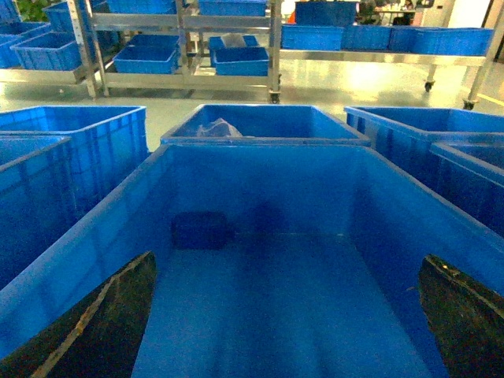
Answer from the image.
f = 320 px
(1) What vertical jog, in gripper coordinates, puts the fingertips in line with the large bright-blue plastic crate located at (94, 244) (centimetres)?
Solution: down by 8.4 centimetres
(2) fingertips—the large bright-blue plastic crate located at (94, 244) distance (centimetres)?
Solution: around 19.7 centimetres
